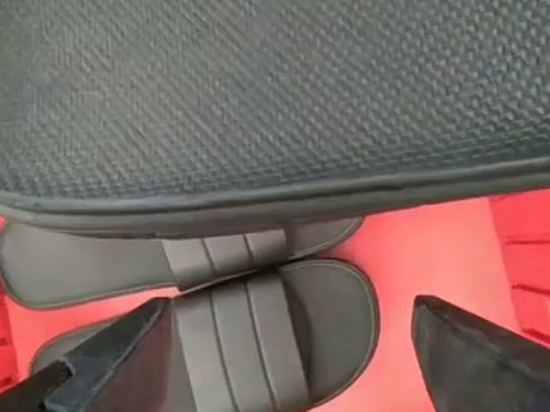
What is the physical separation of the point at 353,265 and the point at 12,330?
0.276 meters

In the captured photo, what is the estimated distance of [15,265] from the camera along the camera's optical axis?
0.368 meters

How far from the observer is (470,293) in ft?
1.162

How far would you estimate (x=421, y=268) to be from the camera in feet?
1.178

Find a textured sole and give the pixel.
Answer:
(290, 71)

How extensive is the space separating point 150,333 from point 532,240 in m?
0.284

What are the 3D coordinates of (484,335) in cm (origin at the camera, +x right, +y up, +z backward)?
(3.5, -2.2, -8.4)

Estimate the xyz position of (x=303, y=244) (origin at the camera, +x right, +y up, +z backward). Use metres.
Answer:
(0.020, -0.027, -0.347)

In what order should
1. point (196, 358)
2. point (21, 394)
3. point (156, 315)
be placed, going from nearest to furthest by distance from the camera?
1. point (21, 394)
2. point (156, 315)
3. point (196, 358)

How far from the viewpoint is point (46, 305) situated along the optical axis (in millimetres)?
366

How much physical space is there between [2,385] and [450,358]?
37.3cm

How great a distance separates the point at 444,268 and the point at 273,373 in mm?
144

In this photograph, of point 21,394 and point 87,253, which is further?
point 87,253

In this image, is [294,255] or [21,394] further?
[294,255]

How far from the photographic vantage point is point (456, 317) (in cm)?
9.3

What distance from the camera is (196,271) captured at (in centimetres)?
32.3

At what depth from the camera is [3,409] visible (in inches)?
2.26

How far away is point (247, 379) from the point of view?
0.314 metres
